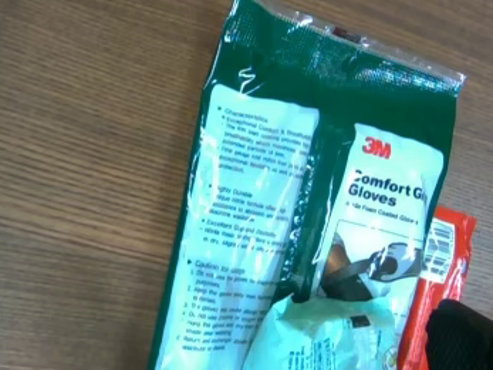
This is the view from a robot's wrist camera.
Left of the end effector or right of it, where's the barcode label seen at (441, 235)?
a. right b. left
a
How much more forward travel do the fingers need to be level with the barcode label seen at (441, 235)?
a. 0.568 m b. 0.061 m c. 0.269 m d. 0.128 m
d
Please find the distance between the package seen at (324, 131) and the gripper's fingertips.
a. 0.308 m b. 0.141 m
b
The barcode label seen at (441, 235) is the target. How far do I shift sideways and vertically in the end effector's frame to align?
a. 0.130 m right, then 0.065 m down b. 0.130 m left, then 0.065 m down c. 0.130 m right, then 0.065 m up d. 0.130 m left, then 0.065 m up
a
